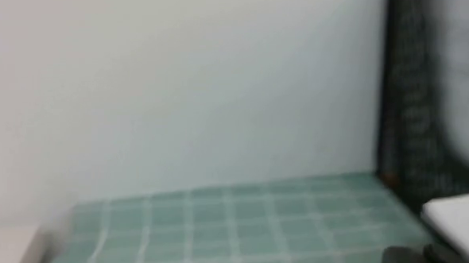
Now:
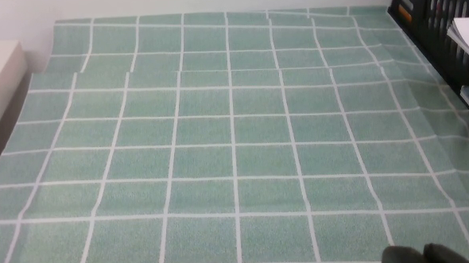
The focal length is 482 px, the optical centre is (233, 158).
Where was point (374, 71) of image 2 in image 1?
[367, 235]
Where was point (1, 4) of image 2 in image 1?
[24, 196]
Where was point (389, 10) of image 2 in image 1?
[375, 173]
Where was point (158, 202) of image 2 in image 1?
out of view
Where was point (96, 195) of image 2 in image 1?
out of view
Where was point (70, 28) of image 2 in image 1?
[86, 212]
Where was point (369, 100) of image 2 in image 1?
out of view
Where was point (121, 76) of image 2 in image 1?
[133, 256]
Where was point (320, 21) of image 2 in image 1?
[312, 190]
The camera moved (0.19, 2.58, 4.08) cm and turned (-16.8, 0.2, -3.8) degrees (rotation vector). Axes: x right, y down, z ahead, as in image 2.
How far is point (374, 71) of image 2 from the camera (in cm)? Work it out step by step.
Match in image 1: (367, 235)
Lens distortion: small
With the camera's turn undone = (367, 235) rotated by (16.8, -0.2, 3.8) degrees = (364, 101)
Shift in y = 101 − 71 = 30 px
Pixels from centre = 101 − 158 = -57 px
Depth = (focal length × move down − pixels from centre × move ahead) ÷ shift = (482 × 2.58 − (-57) × 4.08) ÷ 30 = (1243.56 − (-232.56)) ÷ 30 = 1476.12 ÷ 30 = 49.2 cm
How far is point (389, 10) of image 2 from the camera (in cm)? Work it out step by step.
Match in image 1: (375, 173)
Lens distortion: small
With the camera's turn undone = (375, 173) rotated by (16.8, -0.2, 3.8) degrees = (381, 39)
Shift in y = 39 − 10 = 29 px
Pixels from centre = 39 − 158 = -119 px
Depth = (focal length × move down − pixels from centre × move ahead) ÷ shift = (482 × 2.58 − (-119) × 4.08) ÷ 29 = (1243.56 − (-485.52)) ÷ 29 = 1729.08 ÷ 29 = 59.6 cm
